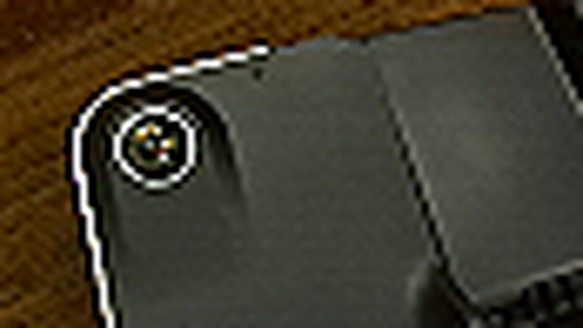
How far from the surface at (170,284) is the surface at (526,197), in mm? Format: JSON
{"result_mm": 282}
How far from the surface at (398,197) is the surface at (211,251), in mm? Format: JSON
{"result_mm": 138}
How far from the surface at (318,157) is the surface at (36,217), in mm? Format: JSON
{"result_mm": 396}
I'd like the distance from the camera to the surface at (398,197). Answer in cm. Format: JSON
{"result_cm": 44.4}
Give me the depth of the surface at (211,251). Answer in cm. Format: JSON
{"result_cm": 43.0}
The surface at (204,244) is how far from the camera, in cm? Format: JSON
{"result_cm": 43.1}
